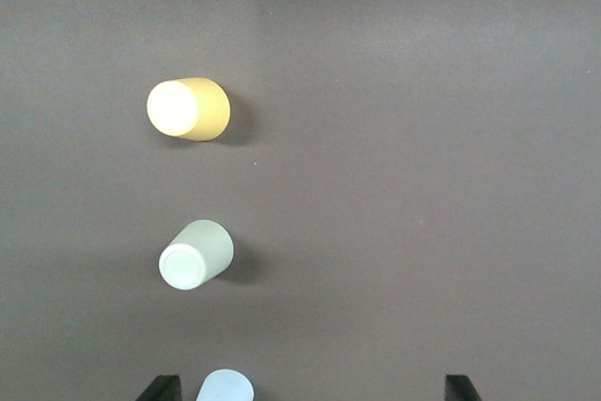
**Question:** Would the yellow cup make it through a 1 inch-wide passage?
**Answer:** no

